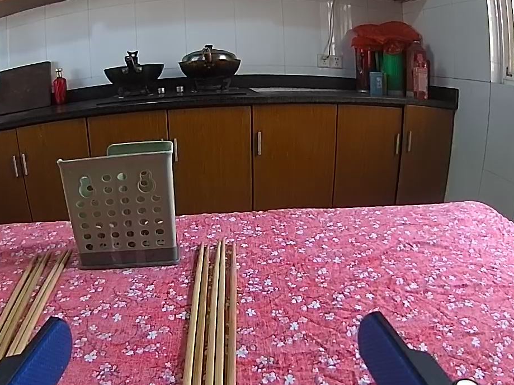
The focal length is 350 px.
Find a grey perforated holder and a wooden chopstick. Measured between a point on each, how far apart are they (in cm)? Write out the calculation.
Grey perforated holder: at (121, 207), depth ≈ 38.0 cm
Wooden chopstick: at (196, 293), depth ≈ 34.8 cm
Offset across the image ≈ 12.4 cm
Depth offset = 38.0 - 34.8 = 3.2 cm
Straight-line distance = √(offset across the image² + depth offset²) = √(12.4² + 3.2²) = 12.8 cm
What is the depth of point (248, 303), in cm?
33.8
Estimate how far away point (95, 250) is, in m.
0.400
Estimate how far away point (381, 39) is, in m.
1.629
